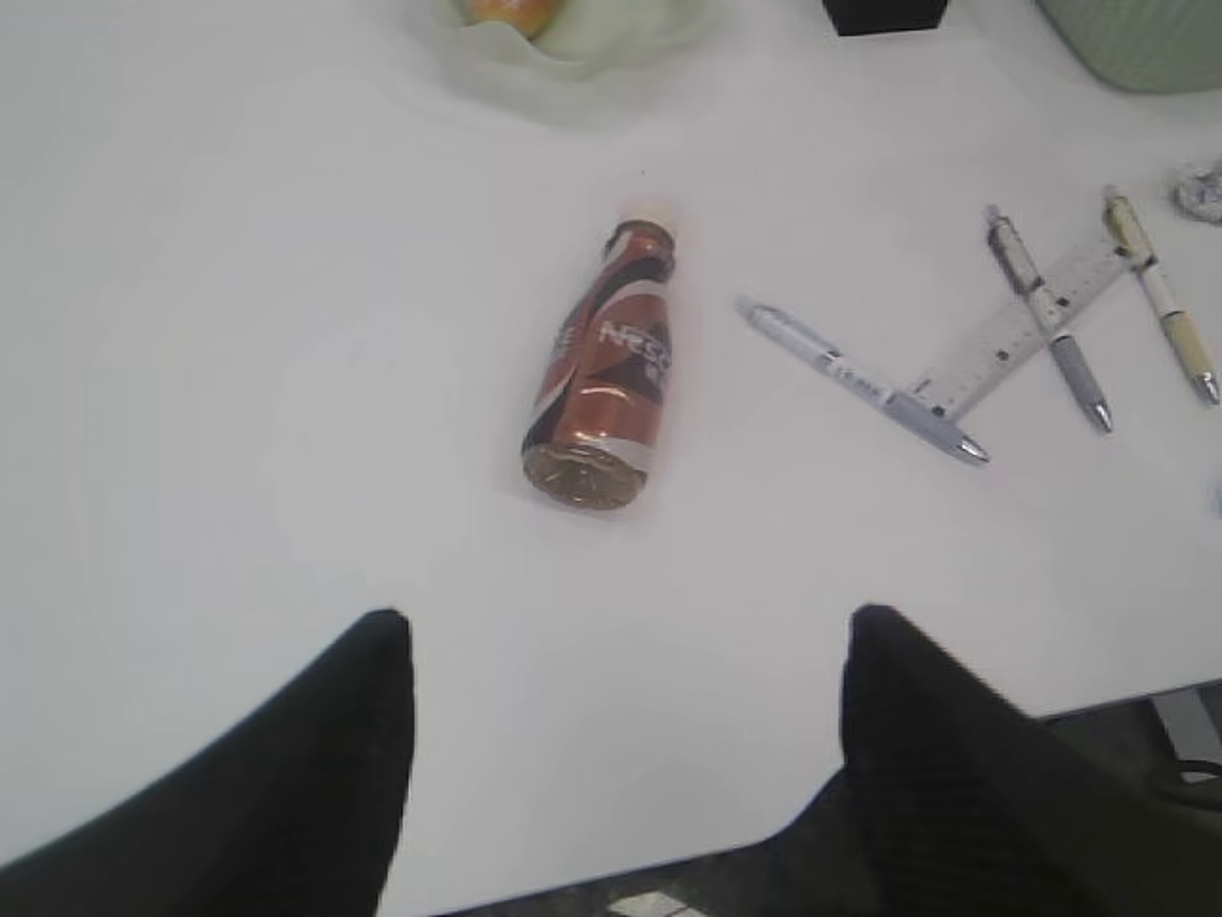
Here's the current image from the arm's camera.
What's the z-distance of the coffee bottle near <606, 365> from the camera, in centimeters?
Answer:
approximately 41.6 cm
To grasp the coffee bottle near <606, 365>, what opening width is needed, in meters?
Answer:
approximately 0.055 m
